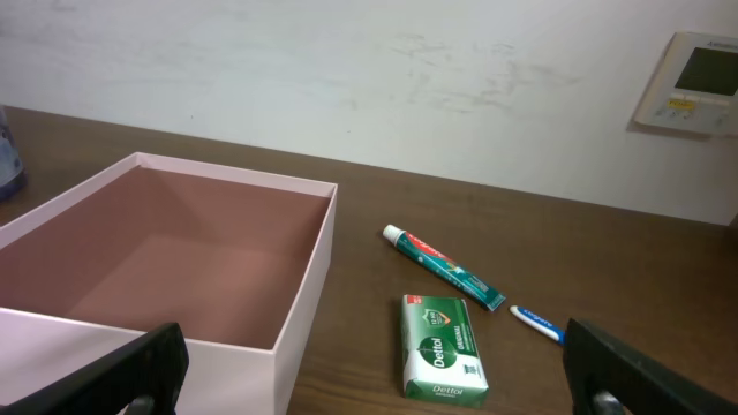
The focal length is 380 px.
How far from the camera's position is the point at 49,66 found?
24.06 inches

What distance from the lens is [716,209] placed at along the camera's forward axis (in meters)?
0.601

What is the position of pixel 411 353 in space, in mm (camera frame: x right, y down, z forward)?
(33, 108, 273)

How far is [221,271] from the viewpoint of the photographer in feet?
1.176

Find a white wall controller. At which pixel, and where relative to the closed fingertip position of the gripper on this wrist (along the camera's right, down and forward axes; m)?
(692, 84), offset (0.444, -0.200, 0.408)

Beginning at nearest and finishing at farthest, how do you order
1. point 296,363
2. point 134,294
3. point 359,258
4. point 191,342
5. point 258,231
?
1. point 191,342
2. point 296,363
3. point 134,294
4. point 258,231
5. point 359,258

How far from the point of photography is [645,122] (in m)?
0.539

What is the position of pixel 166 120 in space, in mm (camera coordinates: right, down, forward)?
(-340, -147, 635)

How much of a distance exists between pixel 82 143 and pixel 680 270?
2.804 feet

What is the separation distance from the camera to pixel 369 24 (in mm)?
529

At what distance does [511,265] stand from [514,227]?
0.095m

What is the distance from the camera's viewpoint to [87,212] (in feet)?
0.961

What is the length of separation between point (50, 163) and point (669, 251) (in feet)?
2.790

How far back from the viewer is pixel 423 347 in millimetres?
276

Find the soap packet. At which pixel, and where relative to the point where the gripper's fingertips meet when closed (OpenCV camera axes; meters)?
(439, 348), offset (0.055, 0.071, 0.182)

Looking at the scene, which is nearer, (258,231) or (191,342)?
(191,342)

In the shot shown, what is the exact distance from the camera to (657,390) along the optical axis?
2.53 inches

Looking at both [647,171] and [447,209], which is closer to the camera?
[447,209]

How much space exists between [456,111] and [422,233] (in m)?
0.219
